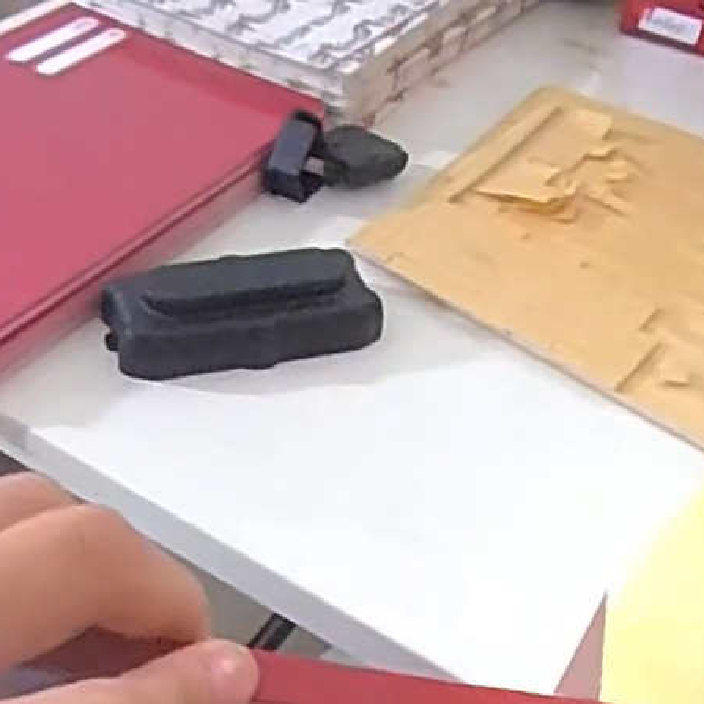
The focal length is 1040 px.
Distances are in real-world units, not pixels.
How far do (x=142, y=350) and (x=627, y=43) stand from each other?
1.482 feet

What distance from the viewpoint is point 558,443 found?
0.41 m

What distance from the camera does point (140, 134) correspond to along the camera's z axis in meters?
0.55

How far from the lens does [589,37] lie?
2.299 ft

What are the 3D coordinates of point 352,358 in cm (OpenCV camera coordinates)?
(0.0, 0.3, 42.3)

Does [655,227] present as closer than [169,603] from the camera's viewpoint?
No

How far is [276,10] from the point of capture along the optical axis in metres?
0.58

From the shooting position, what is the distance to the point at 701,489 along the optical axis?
1.294 feet

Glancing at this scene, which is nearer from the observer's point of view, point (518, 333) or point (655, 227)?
point (518, 333)

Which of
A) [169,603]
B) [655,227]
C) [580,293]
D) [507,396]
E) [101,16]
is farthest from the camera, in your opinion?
[101,16]

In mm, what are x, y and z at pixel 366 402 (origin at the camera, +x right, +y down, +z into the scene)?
(5, 20, 408)

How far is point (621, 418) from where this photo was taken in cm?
41.7

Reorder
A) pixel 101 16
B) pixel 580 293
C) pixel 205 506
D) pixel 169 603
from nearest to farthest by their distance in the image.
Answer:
pixel 169 603 → pixel 205 506 → pixel 580 293 → pixel 101 16

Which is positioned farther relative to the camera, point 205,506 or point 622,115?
point 622,115

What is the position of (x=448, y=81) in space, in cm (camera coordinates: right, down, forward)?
(5.5, -15.8, 62.1)

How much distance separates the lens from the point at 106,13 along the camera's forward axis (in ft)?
1.92

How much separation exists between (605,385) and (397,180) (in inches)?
6.44

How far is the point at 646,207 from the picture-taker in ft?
1.73

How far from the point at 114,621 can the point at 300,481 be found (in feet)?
0.74

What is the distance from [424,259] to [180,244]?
109 mm

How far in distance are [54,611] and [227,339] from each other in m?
0.27

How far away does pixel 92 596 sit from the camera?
0.484 feet

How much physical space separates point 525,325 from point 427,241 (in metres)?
0.07
